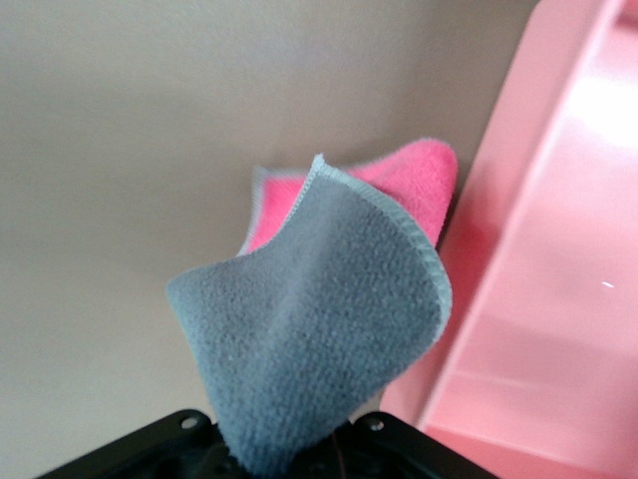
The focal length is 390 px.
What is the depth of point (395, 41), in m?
0.217
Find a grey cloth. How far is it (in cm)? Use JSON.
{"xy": [302, 324], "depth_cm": 10.5}
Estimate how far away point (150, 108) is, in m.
0.244
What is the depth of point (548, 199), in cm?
23.8
